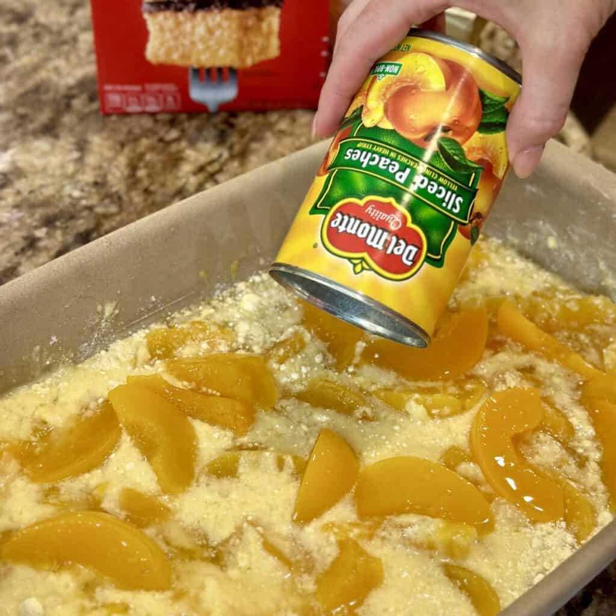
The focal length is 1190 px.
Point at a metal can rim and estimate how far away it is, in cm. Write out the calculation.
Pixel: (355, 296)
Edges: (270, 266), (429, 343)
Size in pixels = √((429 − 270)² + (343 − 266)²) = 177 px
True size ≈ 7.1 cm
Depth = focal length × true size ÷ size in pixels = 1190 × 7.1 ÷ 177 = 47.7 cm
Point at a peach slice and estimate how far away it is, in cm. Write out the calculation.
Pixel: (508, 457)
Edges: (494, 394), (538, 521)
Size in pixels = √((538 − 494)² + (521 − 394)²) = 134 px
True size ≈ 5.5 cm
Depth = focal length × true size ÷ size in pixels = 1190 × 5.5 ÷ 134 = 48.8 cm
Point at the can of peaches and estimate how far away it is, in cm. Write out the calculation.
Pixel: (403, 189)
Edges: (346, 320), (467, 44)
Size in pixels = √((467 − 346)² + (320 − 44)²) = 301 px
True size ≈ 11.4 cm
Depth = focal length × true size ÷ size in pixels = 1190 × 11.4 ÷ 301 = 45.1 cm
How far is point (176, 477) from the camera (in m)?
0.477
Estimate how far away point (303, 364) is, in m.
0.534
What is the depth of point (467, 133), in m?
0.447
